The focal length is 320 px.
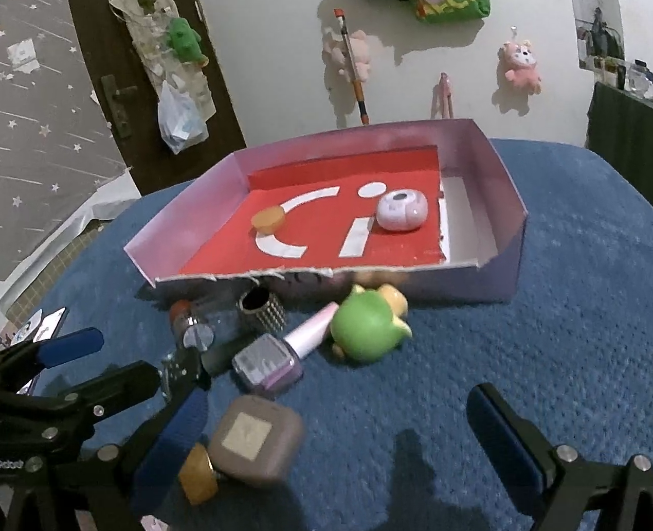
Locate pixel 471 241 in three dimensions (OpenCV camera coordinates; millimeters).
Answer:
(125, -23, 252)

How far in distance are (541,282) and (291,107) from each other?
5.200 feet

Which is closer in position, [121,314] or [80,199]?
[121,314]

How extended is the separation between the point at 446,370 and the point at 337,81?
152.5 cm

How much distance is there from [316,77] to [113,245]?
1282 millimetres

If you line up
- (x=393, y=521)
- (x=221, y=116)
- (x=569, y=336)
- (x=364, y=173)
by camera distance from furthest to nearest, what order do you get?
(x=221, y=116) → (x=364, y=173) → (x=569, y=336) → (x=393, y=521)

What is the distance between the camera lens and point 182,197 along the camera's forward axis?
329mm

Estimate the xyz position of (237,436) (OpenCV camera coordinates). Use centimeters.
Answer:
(-4.7, 8.8, 14.2)

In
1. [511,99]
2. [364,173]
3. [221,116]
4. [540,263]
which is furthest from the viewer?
[221,116]

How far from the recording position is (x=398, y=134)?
353 mm

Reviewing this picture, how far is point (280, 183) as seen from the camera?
42.6cm

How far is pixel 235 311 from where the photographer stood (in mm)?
218

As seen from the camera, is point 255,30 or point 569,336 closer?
point 569,336

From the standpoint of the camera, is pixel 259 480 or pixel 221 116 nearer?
pixel 259 480

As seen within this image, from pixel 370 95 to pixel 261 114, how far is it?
0.58m

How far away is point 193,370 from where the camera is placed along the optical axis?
189 mm

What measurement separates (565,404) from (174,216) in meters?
0.38

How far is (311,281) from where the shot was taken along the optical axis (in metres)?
0.21

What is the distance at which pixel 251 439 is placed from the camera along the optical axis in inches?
5.50

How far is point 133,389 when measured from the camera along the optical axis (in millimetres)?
111

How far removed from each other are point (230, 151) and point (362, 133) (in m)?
1.38

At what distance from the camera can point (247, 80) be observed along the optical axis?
142.5 cm

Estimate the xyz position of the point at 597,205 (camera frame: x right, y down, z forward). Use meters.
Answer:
(0.297, -0.076, 0.249)
